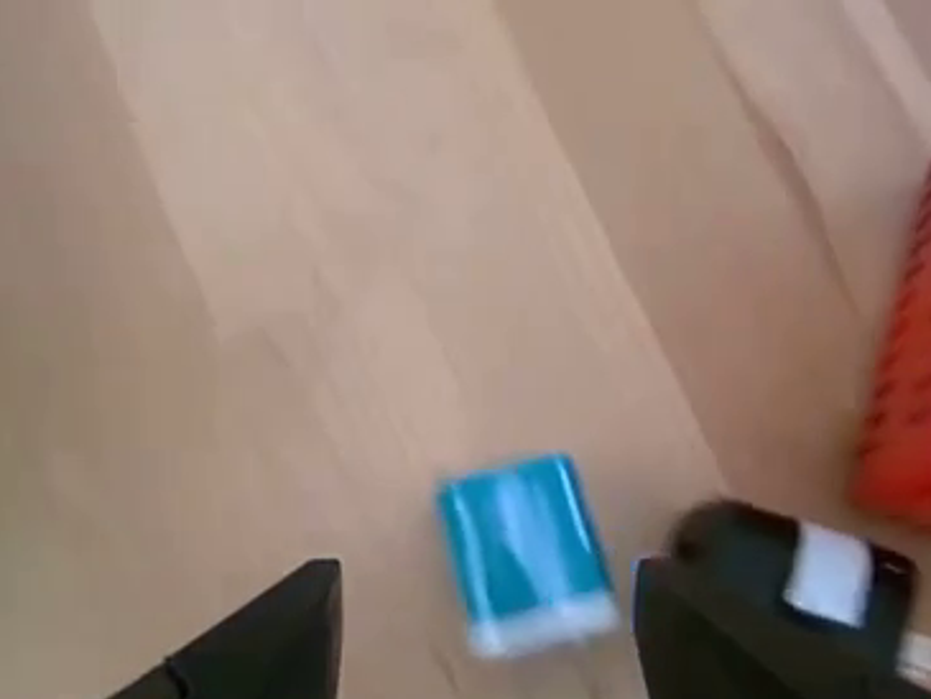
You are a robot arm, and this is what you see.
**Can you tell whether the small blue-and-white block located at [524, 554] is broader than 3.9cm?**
No

